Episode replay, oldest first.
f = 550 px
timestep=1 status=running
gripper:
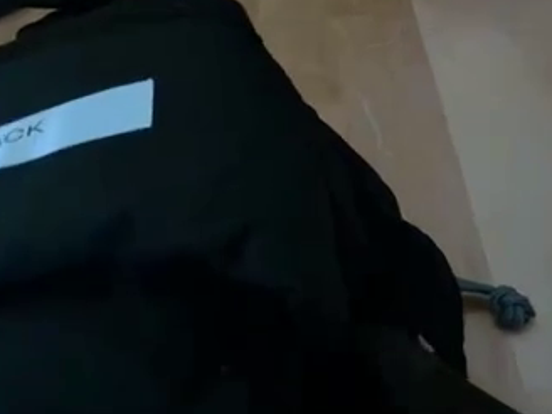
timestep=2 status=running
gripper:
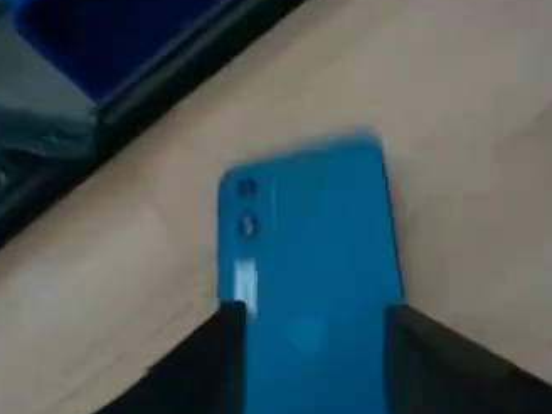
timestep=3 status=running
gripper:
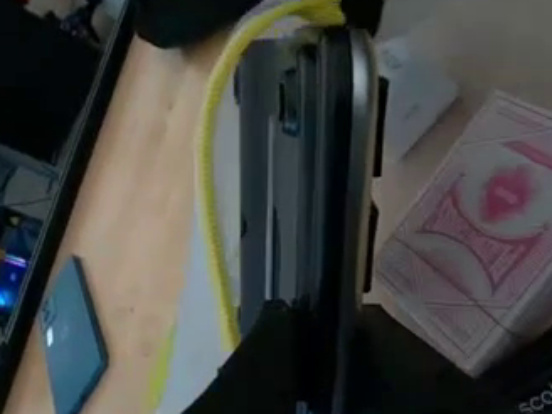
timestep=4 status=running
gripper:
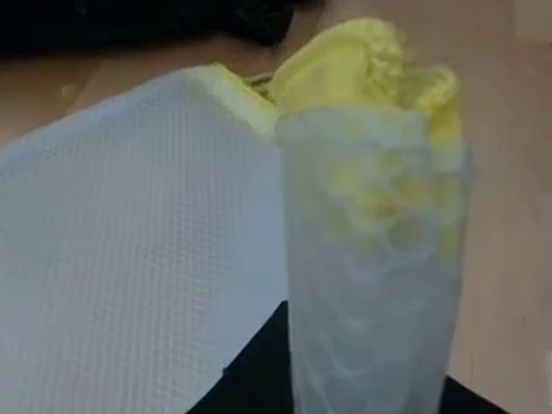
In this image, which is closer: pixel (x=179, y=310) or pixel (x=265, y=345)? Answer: pixel (x=265, y=345)
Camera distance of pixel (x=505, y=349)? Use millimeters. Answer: 213
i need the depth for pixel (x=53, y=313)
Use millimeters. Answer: 225
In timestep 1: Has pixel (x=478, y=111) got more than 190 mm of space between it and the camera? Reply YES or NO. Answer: YES
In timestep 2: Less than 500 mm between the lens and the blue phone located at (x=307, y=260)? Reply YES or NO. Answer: YES
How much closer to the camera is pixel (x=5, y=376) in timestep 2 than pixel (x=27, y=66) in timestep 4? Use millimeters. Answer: 89
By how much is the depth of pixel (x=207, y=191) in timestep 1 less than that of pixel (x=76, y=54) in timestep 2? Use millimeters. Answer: 1038
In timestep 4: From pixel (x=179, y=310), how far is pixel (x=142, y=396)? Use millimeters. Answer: 39
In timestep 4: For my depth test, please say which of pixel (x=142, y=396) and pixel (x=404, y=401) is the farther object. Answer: pixel (x=142, y=396)
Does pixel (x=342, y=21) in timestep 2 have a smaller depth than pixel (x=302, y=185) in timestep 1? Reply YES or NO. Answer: NO
